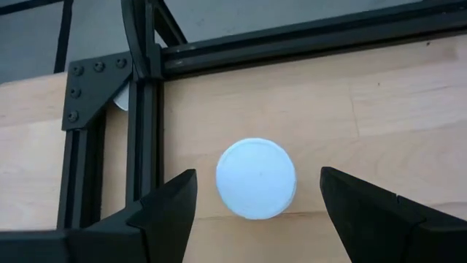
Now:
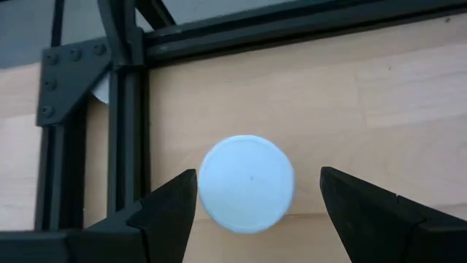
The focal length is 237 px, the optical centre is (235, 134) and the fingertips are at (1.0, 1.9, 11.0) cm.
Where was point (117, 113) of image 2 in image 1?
[136, 119]
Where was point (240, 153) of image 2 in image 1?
[251, 153]
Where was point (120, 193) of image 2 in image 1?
[137, 193]
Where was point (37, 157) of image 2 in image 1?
[62, 159]
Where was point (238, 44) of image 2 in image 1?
[245, 61]
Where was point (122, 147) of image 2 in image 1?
[140, 150]
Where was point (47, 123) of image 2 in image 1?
[71, 128]
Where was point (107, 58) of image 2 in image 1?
[128, 70]
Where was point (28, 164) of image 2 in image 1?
[50, 165]
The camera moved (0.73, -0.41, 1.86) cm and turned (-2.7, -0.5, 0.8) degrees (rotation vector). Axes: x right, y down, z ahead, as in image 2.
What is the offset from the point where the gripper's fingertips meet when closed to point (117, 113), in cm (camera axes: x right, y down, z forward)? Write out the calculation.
Same point in image 1: (136, 119)
Lens distortion: small
With the camera's turn undone = (136, 119) rotated by (2.7, 0.5, -0.8) degrees = (138, 109)
Parallax in x = 138 - 117 = 21 px
Pixels from centre = 138 - 235 = -97 px
Depth = (focal length * move right - pixels from centre * move ahead) / parallax = (237 * 0.73 - (-97) * 1.86) / 21 = (173.01 - (-180.42)) / 21 = 353.43 / 21 = 16.8 cm
Right of the camera = (x - centre x) * depth / focal length = (117 - 235) * 16.8 / 237 = -8.4 cm
Down from the camera = (y - centre y) * depth / focal length = (113 - 134) * 16.8 / 237 = -1.5 cm
Offset = (right, down, depth) - fingertips = (-8.4, -1.5, 16.8) - (1.0, 1.9, 11.0) = (-9.4, -3.4, 5.8) cm
Would closing now pinch that exact spot? no
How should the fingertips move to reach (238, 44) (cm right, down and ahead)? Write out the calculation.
Same point in image 1: (245, 61)
Lens distortion: small
With the camera's turn undone = (245, 61) rotated by (2.7, 0.5, -0.8) degrees = (246, 48)
Parallax in x = 246 - 238 = 8 px, too small to triangulate
Estimated depth ~ 17.0 cm
Right of the camera = (x - centre x) * depth / focal length = (238 - 235) * 17.0 / 237 = 0.2 cm
Down from the camera = (y - centre y) * depth / focal length = (44 - 134) * 17.0 / 237 = -6.5 cm
Offset = (right, down, depth) - fingertips = (0.2, -6.5, 17.0) - (1.0, 1.9, 11.0) = (-0.8, -8.4, 6.0) cm
Would closing now pinch that exact spot? no
